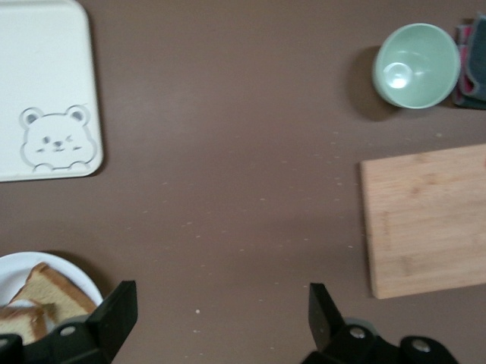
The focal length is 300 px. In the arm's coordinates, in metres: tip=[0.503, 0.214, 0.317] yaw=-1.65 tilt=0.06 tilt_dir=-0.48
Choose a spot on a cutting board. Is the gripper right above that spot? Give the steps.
Cutting board: pixel (424, 197)
Going straight down, the gripper lands at: (232, 207)
Gap right in the image ≈ 0.318 m
Gap up in the image ≈ 0.011 m
Image right, in the arm's axes = (cos(yaw), sin(yaw)) = (cos(-1.65), sin(-1.65)) = (-0.079, -0.997)
Image up, in the arm's axes = (-sin(yaw), cos(yaw)) = (0.997, -0.079)
Move = gap right × image right + gap up × image up = 0.318 × (-0.079, -0.997) + 0.011 × (0.997, -0.079) = (-0.014, -0.318) m
Target = tip + move = (0.503, 0.214) + (-0.014, -0.318) = (0.489, -0.104) m
Length of the move = √((-0.014)² + (-0.318)²) = 0.318 m
Lined up (within 0.02 m)? 0.318 ≥ 0.02, so no
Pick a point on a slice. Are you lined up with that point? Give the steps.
Slice: pixel (46, 286)
Going straight down, the gripper lands at: (232, 207)
Gap right in the image ≈ -0.289 m
Gap up in the image ≈ -0.112 m
Image right, in the arm's axes = (cos(yaw), sin(yaw)) = (cos(-1.65), sin(-1.65)) = (-0.079, -0.997)
Image up, in the arm's axes = (-sin(yaw), cos(yaw)) = (0.997, -0.079)
Move = gap right × image right + gap up × image up = -0.289 × (-0.079, -0.997) + (-0.112) × (0.997, -0.079) = (-0.089, 0.297) m
Target = tip + move = (0.503, 0.214) + (-0.089, 0.297) = (0.414, 0.511) m
Length of the move = √((-0.089)² + 0.297²) = 0.310 m
Lined up (within 0.02 m)? 0.310 ≥ 0.02, so no
